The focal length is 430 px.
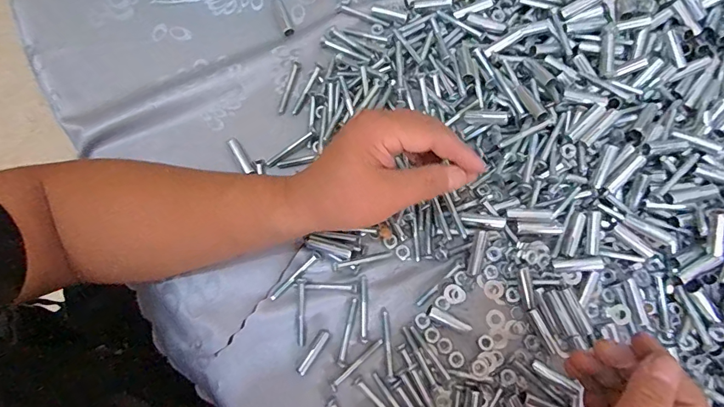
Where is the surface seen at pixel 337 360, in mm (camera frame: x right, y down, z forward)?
(-20, 131, 357)

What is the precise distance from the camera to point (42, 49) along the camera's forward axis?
43.1 centimetres

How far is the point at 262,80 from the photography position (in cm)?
42.3

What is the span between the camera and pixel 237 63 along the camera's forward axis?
425 mm

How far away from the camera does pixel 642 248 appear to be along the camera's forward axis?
0.374 meters

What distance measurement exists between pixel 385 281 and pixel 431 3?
0.286 metres

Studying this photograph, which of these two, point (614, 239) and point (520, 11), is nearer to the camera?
point (614, 239)

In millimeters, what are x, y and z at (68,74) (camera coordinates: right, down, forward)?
(-293, -129, 427)

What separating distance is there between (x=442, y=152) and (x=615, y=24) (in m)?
0.257

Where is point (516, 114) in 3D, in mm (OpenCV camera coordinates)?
(143, -82, 398)

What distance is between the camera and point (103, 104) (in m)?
0.414

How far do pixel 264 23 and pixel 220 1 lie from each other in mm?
55

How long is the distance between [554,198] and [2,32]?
153.2 centimetres

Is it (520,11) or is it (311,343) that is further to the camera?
(520,11)

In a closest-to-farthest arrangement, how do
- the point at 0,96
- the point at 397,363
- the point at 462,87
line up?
the point at 397,363 → the point at 462,87 → the point at 0,96

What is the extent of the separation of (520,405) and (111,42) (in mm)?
515

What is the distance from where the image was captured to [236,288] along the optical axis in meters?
0.373

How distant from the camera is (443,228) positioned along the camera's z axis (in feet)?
1.243

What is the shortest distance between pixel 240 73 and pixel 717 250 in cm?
44.7

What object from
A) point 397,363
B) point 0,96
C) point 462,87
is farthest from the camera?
point 0,96

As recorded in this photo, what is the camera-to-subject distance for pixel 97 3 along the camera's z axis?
44.7cm

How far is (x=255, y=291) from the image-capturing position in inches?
14.68
